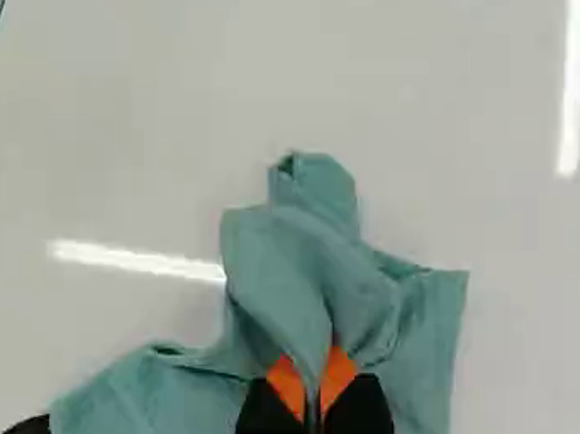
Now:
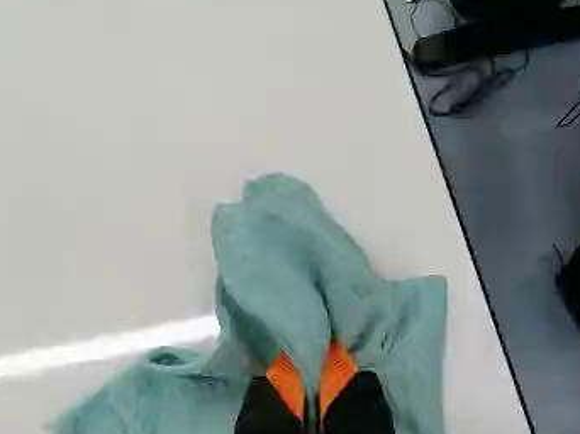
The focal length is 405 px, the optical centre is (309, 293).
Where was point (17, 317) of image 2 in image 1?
[559, 219]
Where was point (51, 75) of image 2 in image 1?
out of view
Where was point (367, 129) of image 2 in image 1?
out of view
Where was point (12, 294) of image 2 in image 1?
[556, 195]
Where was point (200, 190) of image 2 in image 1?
out of view
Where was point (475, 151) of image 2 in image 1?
out of view
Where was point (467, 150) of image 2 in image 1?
out of view
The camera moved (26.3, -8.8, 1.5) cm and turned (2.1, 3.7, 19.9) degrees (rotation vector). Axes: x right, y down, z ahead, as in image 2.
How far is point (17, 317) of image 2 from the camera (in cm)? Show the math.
Match in image 1: (559, 219)
Lens distortion: small
Corrected for the turn = (559, 219) rotated by (-2.1, -3.7, -19.9) degrees = (487, 164)
Shift in x = 487 - 17 = 470 px
Pixels from centre = 487 - 309 = 178 px
Depth = (focal length * move right - pixels from centre * move ahead) / shift = (405 * 26.3 - 178 * 1.5) / 470 = (10651.5 - 267) / 470 = 10384.5 / 470 = 22.1 cm
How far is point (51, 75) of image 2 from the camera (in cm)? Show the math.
Match in image 1: out of view, so can't triangulate
Depth ~ 25.1 cm
